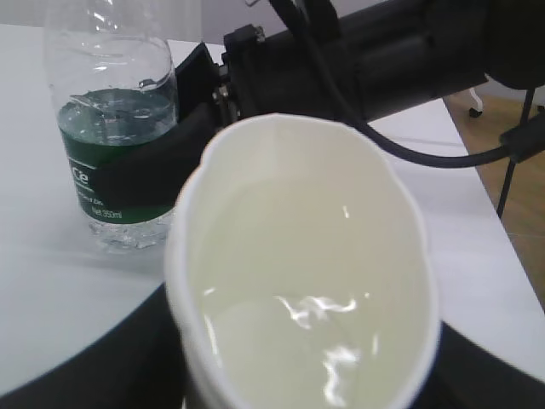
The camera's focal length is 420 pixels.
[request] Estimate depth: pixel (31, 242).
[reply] It's roughly 257 millimeters from the lens.
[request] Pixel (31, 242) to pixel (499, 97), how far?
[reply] 2060 millimeters or so.
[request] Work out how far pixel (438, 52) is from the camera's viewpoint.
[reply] That's 195 millimeters.
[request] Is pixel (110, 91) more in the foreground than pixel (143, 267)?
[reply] yep
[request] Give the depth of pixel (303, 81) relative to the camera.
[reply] Around 198 millimeters.
